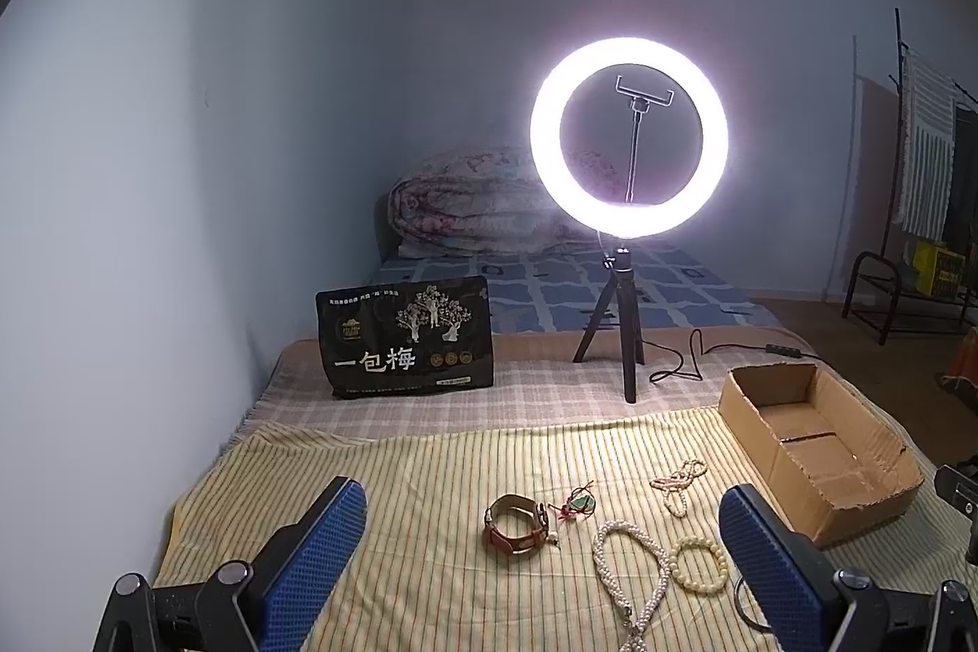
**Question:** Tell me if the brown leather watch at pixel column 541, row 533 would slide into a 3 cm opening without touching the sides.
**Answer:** no

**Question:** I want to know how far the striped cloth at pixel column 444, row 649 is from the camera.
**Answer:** The depth is 26.2 cm.

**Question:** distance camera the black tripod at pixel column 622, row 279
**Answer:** Around 55.3 cm.

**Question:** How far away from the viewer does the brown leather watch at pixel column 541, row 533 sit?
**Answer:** Around 35.1 cm.

